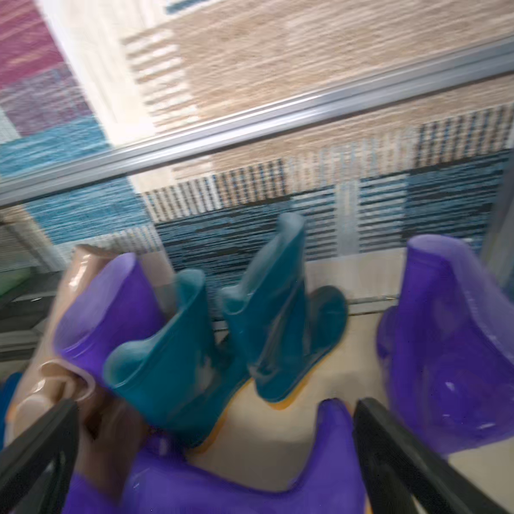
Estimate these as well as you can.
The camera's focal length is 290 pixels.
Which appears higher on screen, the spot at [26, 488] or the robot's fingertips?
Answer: the robot's fingertips
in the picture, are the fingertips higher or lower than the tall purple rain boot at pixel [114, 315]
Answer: lower
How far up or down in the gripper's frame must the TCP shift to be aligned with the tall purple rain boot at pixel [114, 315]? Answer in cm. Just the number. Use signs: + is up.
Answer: -15.2
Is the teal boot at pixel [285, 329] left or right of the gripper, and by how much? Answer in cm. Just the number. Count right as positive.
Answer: 9.6
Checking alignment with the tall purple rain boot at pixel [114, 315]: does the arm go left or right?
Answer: left
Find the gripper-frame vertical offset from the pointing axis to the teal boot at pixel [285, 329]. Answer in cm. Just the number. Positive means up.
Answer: -18.4
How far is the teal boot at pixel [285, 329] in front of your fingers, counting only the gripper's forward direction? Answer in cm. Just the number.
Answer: 26.2
